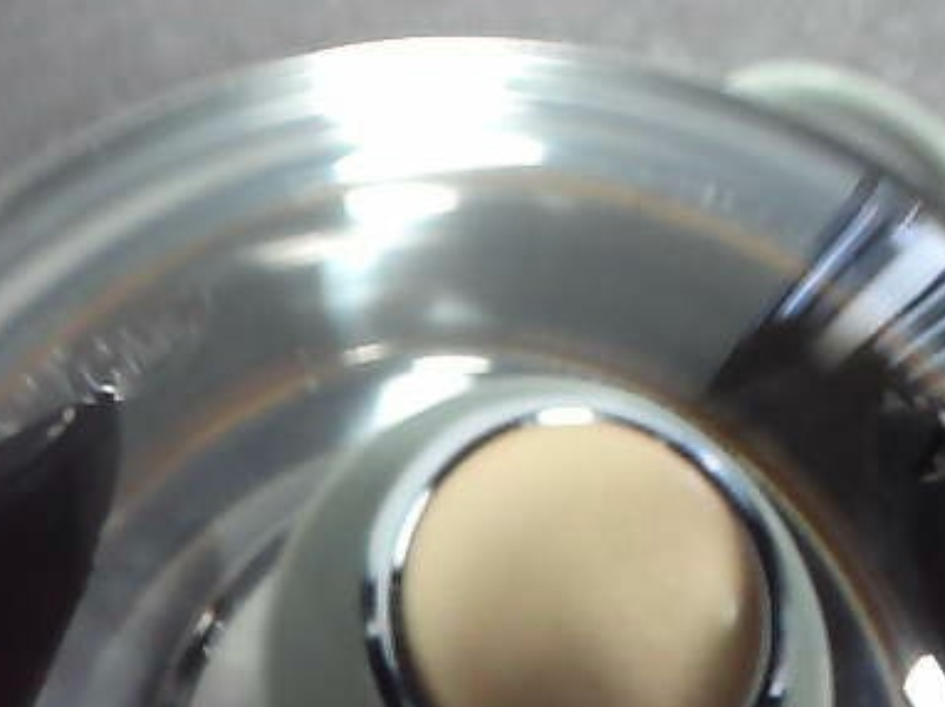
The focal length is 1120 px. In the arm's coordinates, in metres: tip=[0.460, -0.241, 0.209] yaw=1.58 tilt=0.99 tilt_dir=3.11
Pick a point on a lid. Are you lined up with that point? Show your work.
Lid: at (434, 171)
Where the gripper would land, going straight down: (500, 423)
Offset right in the picture ~ -0.009 m
Offset up in the picture ~ 0.079 m
Picture right, in the arm's axes = (cos(yaw), sin(yaw)) = (cos(1.58), sin(1.58)) = (-0.009, 1.000)
Picture up, in the arm's axes = (-sin(yaw), cos(yaw)) = (-1.000, -0.009)
Move = offset right * picture right + offset up * picture up = -0.009 * (-0.009, 1.000) + 0.079 * (-1.000, -0.009) = (-0.079, -0.010) m
Target = tip + move = (0.460, -0.241) + (-0.079, -0.010) = (0.381, -0.251) m
Distance to move = sqrt((-0.079)**2 + (-0.010)**2) = 0.080 m
Lined up (within 0.02 m)? 0.080 >= 0.02, so no
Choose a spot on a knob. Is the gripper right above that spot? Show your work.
Knob: at (580, 592)
Where the gripper would land, going straight down: (500, 423)
Offset right in the picture ~ 0.009 m
Offset up in the picture ~ -0.020 m
Picture right, in the arm's axes = (cos(yaw), sin(yaw)) = (cos(1.58), sin(1.58)) = (-0.009, 1.000)
Picture up, in the arm's axes = (-sin(yaw), cos(yaw)) = (-1.000, -0.009)
Move = offset right * picture right + offset up * picture up = 0.009 * (-0.009, 1.000) + (-0.020) * (-1.000, -0.009) = (0.020, 0.009) m
Target = tip + move = (0.460, -0.241) + (0.020, 0.009) = (0.480, -0.232) m
Distance to move = sqrt(0.020**2 + 0.009**2) = 0.022 m
Lined up (within 0.02 m)? 0.022 >= 0.02, so no
